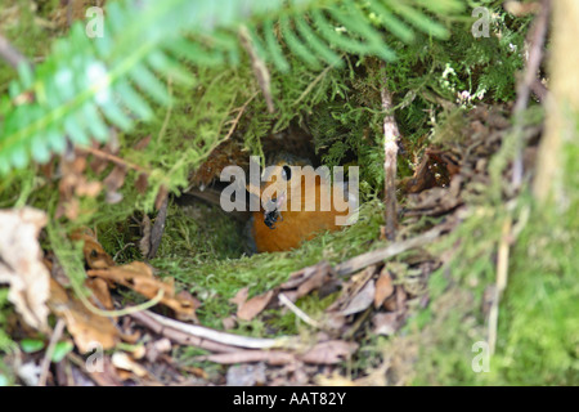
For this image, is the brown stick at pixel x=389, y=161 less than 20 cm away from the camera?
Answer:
Nope
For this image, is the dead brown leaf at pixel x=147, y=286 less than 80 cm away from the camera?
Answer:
Yep
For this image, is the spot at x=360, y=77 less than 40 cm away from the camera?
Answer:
Nope
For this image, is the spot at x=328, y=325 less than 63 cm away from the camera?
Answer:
Yep
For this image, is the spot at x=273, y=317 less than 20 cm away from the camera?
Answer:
Nope
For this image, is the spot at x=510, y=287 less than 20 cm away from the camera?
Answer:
Nope
